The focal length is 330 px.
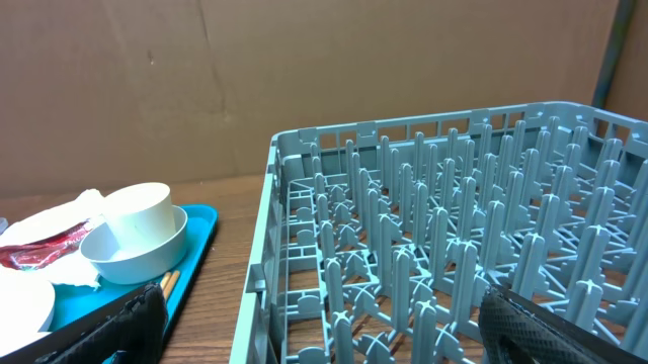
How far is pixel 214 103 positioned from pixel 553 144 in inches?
22.88

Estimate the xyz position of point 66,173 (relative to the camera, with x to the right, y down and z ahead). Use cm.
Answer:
(-50.2, -1.4, 64.1)

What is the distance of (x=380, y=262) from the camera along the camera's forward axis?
314 mm

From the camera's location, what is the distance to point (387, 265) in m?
0.311

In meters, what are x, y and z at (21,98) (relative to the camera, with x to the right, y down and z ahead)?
(-0.530, -0.146, 0.576)

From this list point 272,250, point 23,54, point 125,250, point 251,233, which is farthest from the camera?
point 23,54

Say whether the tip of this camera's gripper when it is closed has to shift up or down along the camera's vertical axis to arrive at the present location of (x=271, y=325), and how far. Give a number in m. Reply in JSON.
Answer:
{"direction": "down", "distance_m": 0.071}

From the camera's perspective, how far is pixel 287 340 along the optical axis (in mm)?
261

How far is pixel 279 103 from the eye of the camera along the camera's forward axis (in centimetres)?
58.4

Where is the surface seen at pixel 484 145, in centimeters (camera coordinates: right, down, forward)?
(26.7, -5.8, 53.4)

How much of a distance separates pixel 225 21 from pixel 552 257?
21.73 inches

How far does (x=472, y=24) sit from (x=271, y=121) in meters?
0.373

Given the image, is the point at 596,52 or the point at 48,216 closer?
the point at 48,216

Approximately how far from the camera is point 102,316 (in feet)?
0.233

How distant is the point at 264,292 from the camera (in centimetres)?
23.0

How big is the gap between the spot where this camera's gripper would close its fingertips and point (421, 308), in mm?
124

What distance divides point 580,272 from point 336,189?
1.017 ft

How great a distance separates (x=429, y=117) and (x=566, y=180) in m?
0.204

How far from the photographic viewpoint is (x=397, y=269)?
0.248m

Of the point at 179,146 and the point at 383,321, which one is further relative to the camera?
the point at 179,146

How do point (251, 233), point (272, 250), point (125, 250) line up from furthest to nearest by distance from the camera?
point (251, 233)
point (125, 250)
point (272, 250)

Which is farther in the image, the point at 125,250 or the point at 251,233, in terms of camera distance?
the point at 251,233

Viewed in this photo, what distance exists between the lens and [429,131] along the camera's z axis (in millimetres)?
551

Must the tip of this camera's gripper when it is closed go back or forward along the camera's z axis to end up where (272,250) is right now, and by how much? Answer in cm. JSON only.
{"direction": "forward", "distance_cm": 19.2}

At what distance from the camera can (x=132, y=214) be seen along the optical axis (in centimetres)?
35.1

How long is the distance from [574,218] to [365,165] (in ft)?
0.961

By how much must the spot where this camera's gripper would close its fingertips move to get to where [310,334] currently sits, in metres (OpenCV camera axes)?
(-0.009, 0.102, 0.196)
